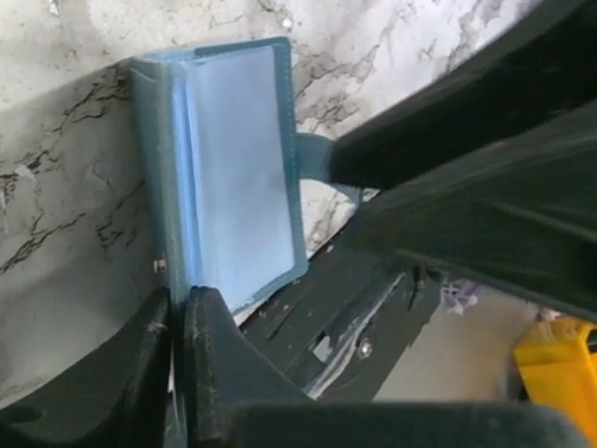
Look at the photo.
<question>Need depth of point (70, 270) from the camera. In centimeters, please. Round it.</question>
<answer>17 centimeters, roughly.</answer>
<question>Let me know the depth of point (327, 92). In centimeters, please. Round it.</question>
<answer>Approximately 30 centimeters.</answer>
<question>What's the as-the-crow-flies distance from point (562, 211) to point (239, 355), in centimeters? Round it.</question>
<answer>I get 11 centimeters.</answer>
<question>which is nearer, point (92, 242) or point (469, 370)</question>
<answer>point (92, 242)</answer>
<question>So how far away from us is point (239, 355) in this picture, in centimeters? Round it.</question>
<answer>Estimated at 10 centimeters.</answer>
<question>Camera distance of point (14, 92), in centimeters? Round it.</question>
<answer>It's roughly 15 centimeters from the lens.</answer>
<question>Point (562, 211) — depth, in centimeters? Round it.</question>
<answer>About 17 centimeters from the camera.</answer>
